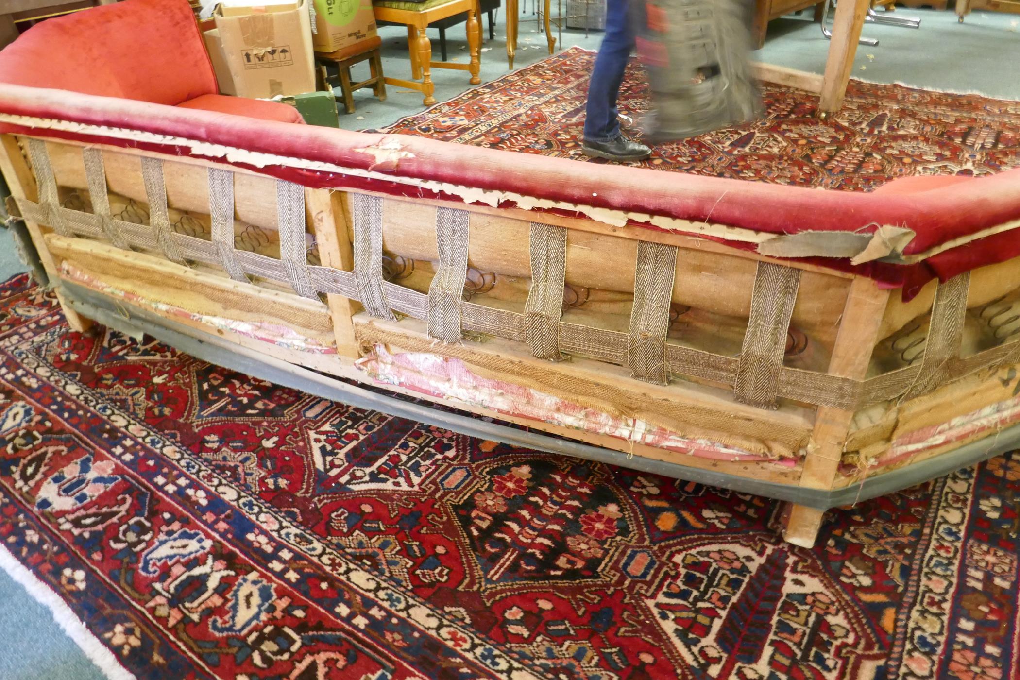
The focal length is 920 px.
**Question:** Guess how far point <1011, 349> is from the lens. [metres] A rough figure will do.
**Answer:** 1.9

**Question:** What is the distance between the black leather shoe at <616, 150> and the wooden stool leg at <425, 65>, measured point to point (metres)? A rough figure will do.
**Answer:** 1.2

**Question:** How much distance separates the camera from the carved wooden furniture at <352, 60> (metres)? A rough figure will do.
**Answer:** 4.1

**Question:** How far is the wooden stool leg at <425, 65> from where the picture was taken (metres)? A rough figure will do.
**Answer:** 4.2

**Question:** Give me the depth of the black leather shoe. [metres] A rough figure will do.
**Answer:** 3.4

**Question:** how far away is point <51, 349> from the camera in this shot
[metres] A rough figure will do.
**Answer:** 2.7

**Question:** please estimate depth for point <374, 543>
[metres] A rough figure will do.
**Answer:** 2.1

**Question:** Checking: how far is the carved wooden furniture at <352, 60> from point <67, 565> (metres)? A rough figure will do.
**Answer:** 2.7

